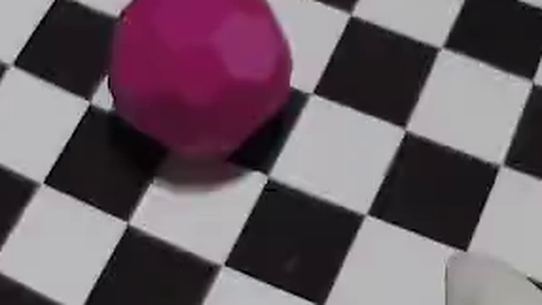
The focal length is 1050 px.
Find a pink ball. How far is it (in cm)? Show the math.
Position in the image: (199, 63)
Edges: (131, 122), (265, 2)
Span in pixels = √((265 − 131)² + (122 − 2)²) = 180 px
Actual span ≈ 3.2 cm
Distance from the camera = focal length × actual span ÷ span in pixels = 1050 × 3.2 ÷ 180 = 18.7 cm
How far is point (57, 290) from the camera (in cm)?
18.2
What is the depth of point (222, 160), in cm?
19.8
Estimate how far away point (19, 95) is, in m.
0.203
